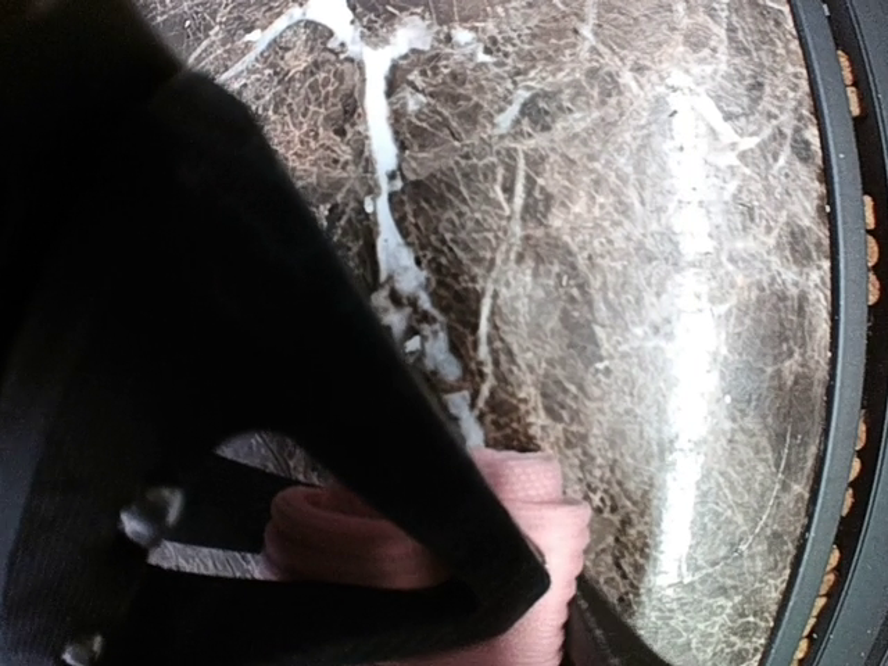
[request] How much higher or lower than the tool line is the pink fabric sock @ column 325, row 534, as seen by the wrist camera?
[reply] Up 3.7 cm.
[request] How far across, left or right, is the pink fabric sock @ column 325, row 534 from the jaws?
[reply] Left 1.6 cm.
